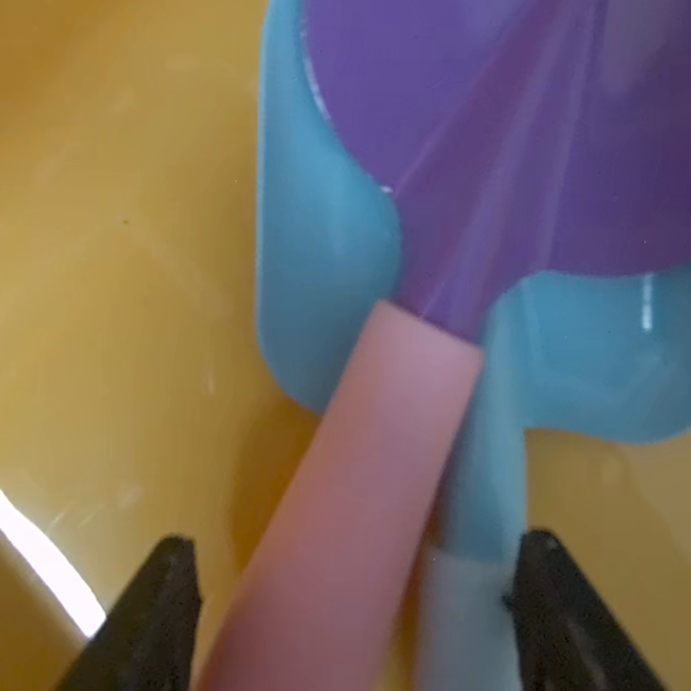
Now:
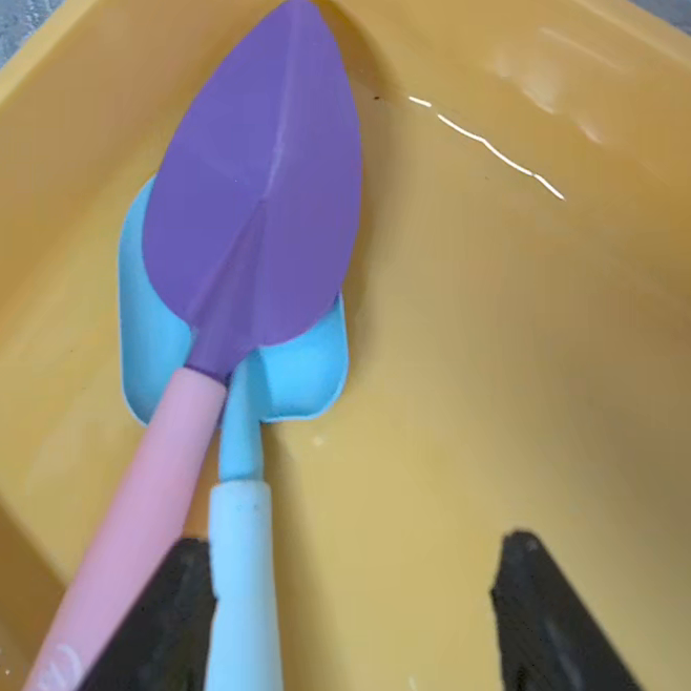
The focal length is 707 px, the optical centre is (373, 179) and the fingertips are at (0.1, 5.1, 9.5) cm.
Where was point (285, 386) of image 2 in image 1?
[578, 363]
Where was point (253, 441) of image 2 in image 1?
[515, 469]
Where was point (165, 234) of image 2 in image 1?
out of view
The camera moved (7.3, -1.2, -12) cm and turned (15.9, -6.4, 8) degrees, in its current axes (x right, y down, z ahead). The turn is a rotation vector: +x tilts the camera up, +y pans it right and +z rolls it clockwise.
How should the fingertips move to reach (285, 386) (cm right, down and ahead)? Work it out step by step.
In image 1: (578, 363)
Lens distortion: small
Corrected for the turn = (578, 363) rotated by (-15.9, 6.4, -8) degrees = (741, 566)
Parallax in x = 741 - 285 = 456 px
Pixels from centre = 741 - 373 = 368 px
Depth = (focal length * move right - pixels from centre * move ahead) / parallax = (707 * 7.3 - 368 * (-12)) / 456 = (5161.1 - (-4416)) / 456 = 9577.1 / 456 = 21.0 cm
Right of the camera: about -2.6 cm
Down from the camera: about 5.7 cm
From the fingertips = (right, down, depth) - fingertips = (-2.6, 5.7, 21.0) - (0.1, 5.1, 9.5) = (-2.7, 0.6, 11.5) cm
Between the fingers? no
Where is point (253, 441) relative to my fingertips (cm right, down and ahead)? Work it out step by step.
In image 1: (515, 469)
Lens distortion: small
Corrected for the turn = (515, 469) rotated by (-15.9, 6.4, -8) degrees = (697, 716)
Parallax in x = 697 - 253 = 444 px
Pixels from centre = 697 - 373 = 324 px
Depth = (focal length * move right - pixels from centre * move ahead) / parallax = (707 * 7.3 - 324 * (-12)) / 444 = (5161.1 - (-3888)) / 444 = 9049.1 / 444 = 20.4 cm
Right of the camera: about -3.5 cm
Down from the camera: about 7.0 cm
From the fingertips = (right, down, depth) - fingertips = (-3.5, 7.0, 20.4) - (0.1, 5.1, 9.5) = (-3.6, 1.9, 10.9) cm
Between the fingers? no
